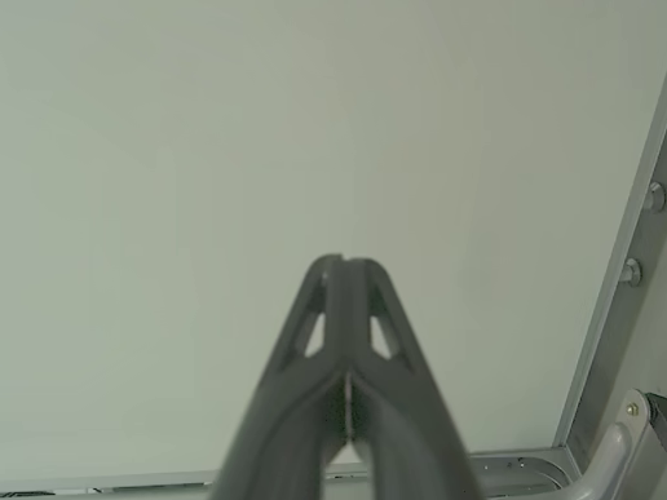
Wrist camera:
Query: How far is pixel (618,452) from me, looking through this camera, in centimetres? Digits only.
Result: 77.8
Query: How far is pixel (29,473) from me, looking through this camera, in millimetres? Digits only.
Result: 863
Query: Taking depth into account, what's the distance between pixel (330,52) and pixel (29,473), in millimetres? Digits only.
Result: 691
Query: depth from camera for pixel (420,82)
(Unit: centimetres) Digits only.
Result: 64.1
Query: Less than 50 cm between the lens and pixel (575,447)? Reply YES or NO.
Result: NO
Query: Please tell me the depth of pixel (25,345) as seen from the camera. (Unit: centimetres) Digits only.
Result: 74.5
